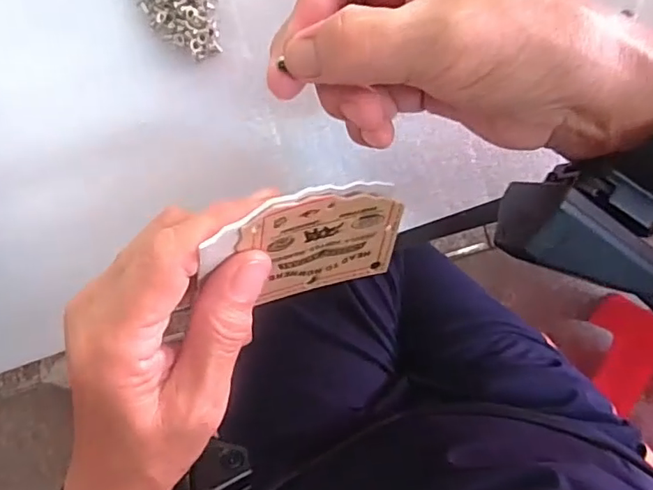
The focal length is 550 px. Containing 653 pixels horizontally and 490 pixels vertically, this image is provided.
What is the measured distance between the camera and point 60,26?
262mm

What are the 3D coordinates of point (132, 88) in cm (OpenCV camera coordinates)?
(-9.8, -7.9, 27.0)

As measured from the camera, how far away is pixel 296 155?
0.897 feet

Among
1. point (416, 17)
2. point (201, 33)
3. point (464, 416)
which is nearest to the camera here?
point (416, 17)

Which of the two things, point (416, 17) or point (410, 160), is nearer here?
point (416, 17)

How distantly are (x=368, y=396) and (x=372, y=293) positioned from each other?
0.278ft

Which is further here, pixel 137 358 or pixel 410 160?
pixel 410 160

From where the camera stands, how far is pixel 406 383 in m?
0.456

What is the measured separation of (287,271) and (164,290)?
5.5 centimetres

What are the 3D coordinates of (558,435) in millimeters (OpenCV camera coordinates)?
(160, 132, 389)

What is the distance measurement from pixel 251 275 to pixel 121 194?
4.60 inches

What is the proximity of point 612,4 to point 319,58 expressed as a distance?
0.551 feet

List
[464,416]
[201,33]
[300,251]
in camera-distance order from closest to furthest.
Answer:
[300,251], [201,33], [464,416]

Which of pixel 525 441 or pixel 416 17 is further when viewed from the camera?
pixel 525 441

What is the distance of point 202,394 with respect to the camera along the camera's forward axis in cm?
19.7

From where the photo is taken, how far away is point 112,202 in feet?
0.895

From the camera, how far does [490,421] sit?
0.394m

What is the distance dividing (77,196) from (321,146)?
12.5 cm

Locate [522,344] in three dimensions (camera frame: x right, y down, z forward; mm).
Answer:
(165, 84, 472)

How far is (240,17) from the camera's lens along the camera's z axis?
271 millimetres

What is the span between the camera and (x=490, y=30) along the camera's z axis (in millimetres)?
176

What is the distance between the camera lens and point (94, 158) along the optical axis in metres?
0.269

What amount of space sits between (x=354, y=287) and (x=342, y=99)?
249 millimetres
